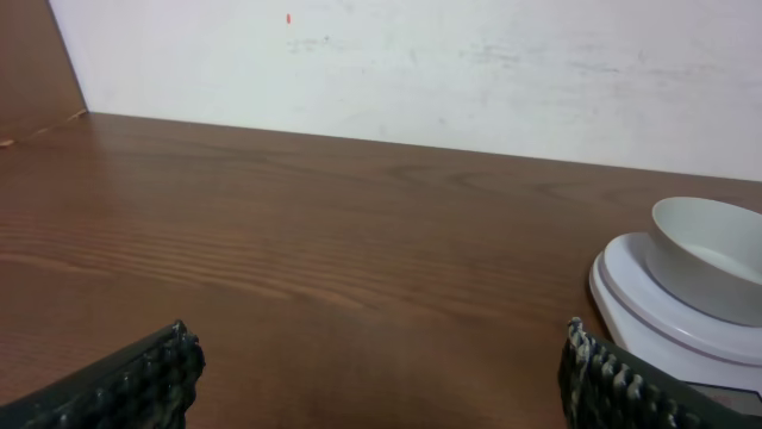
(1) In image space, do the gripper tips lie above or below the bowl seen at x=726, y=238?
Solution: The gripper tips appear below the bowl seen at x=726, y=238 in the photo.
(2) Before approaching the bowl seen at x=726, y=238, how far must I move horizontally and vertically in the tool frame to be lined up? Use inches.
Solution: The sideways and vertical offset from the gripper's axis to the bowl seen at x=726, y=238 is 11.3 in to the right and 3.4 in down.
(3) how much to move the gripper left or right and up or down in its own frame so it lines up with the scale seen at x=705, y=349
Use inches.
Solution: Move the gripper 8.8 in to the right and 5.1 in down.
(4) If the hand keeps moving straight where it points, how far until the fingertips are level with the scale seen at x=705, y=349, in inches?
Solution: 5.0 in along the approach axis.
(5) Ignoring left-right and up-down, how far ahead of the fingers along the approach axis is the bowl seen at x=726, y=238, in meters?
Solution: 0.207 m more.
